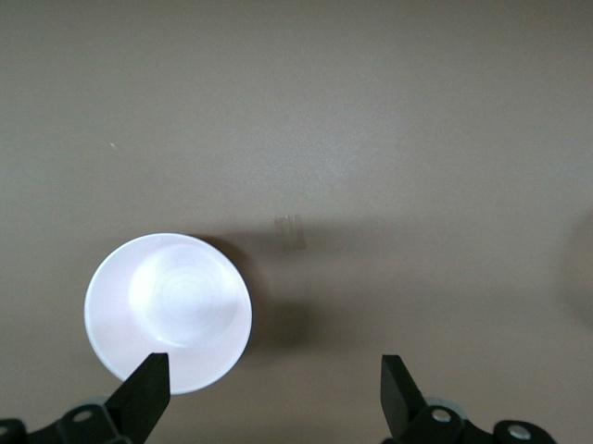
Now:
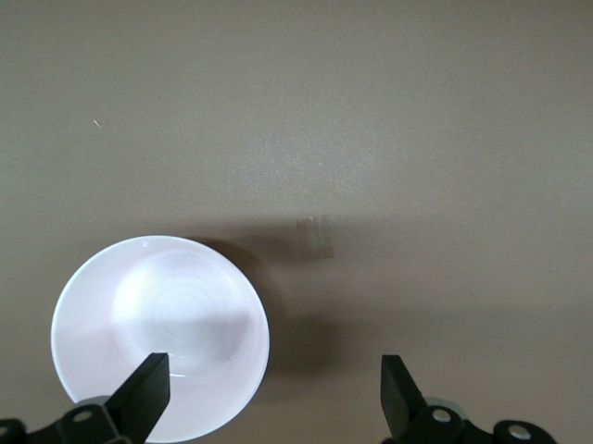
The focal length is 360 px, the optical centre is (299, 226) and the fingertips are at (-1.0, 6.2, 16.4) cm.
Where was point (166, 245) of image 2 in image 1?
[170, 241]
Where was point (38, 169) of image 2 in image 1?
[67, 183]
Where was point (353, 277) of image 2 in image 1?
[324, 265]
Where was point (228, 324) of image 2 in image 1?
[221, 304]
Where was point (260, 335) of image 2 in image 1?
[245, 313]
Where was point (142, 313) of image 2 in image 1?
[153, 296]
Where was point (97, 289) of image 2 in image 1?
[118, 277]
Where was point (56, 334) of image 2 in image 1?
[88, 315]
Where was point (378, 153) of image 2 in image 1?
[339, 163]
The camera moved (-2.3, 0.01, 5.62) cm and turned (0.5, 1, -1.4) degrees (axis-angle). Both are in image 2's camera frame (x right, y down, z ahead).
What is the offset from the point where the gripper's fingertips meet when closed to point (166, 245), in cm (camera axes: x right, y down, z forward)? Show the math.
Match in image 1: (170, 241)
Lens distortion: small
With the camera's turn undone = (170, 241) rotated by (-0.5, -1, 1.4) degrees = (162, 241)
Shift in x = 162 - 166 = -4 px, too small to triangulate
Estimated depth ≈ 21.5 cm
Right of the camera = (x - centre x) * depth / focal length = (166 - 299) * 21.5 / 360 = -7.9 cm
Down from the camera = (y - centre y) * depth / focal length = (245 - 226) * 21.5 / 360 = 1.1 cm
Offset = (right, down, depth) - fingertips = (-7.9, 1.1, 21.5) - (-1.0, 6.2, 16.4) = (-6.9, -5.1, 5.1) cm
If I closed now, would that point be between the fingertips? no
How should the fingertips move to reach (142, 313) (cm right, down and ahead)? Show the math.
Match in image 1: (153, 296)
Lens distortion: small
With the camera's turn undone = (153, 296) rotated by (-0.5, -1, 1.4) degrees = (144, 296)
Shift in y = 296 - 313 = -17 px
Pixels from centre = 296 - 226 = 70 px
Depth = (focal length * move down - pixels from centre * move ahead) / shift = (360 * 0.01 - 70 * 5.62) / (-17) = (3.6 - 393.4) / (-17) = -389.8 / (-17) = 22.9 cm
Right of the camera = (x - centre x) * depth / focal length = (142 - 299) * 22.9 / 360 = -10.0 cm
Down from the camera = (y - centre y) * depth / focal length = (313 - 226) * 22.9 / 360 = 5.5 cm
Offset = (right, down, depth) - fingertips = (-10.0, 5.5, 22.9) - (-1.0, 6.2, 16.4) = (-9.0, -0.7, 6.5) cm
If I closed now, would that point be between the fingertips? no
